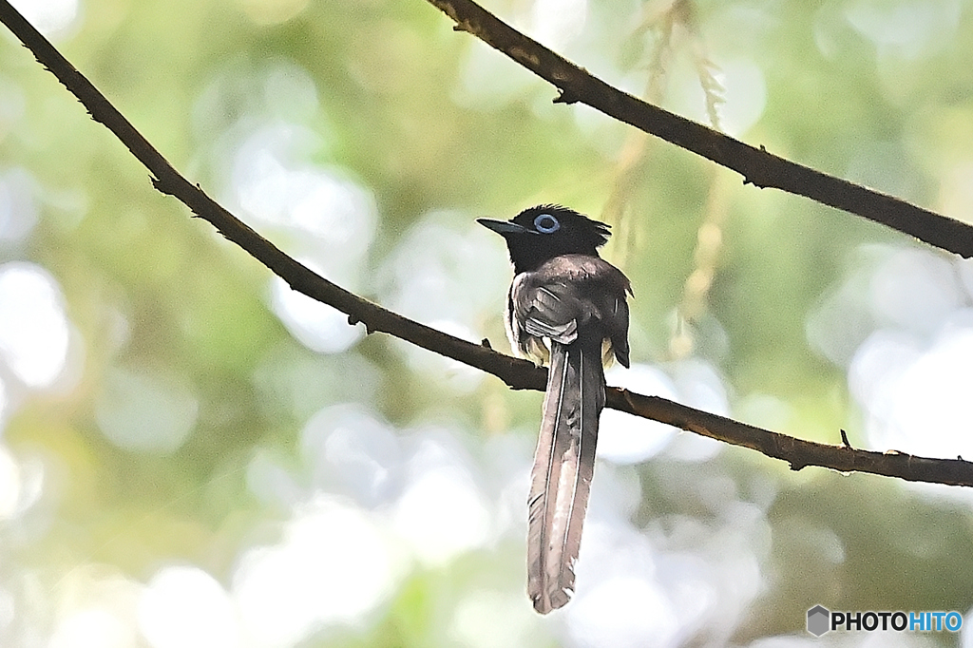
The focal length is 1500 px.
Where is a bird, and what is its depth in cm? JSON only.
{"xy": [576, 359], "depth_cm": 63.5}
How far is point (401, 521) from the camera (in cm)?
85.2
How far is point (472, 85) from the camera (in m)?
0.888
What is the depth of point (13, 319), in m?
0.855
